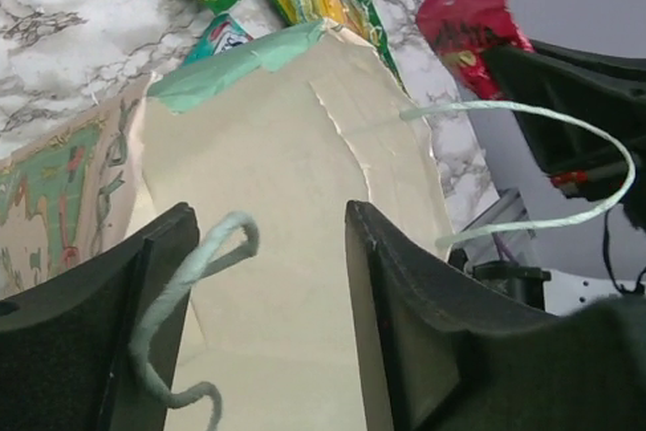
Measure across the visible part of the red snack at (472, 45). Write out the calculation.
True size ≈ 5.0 cm
Endpoints: (438, 55), (520, 32)
Size in the image = √((520 − 438)² + (55 − 32)²) = 85 px
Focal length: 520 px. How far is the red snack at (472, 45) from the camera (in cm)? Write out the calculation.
Depth = focal length × true size ÷ size in the image = 520 × 5.0 ÷ 85 = 30.6 cm
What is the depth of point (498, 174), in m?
0.854
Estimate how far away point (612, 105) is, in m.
0.275
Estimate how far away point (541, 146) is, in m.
0.303
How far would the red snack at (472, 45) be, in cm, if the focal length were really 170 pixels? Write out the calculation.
Depth = focal length × true size ÷ size in the image = 170 × 5.0 ÷ 85 = 10.0 cm
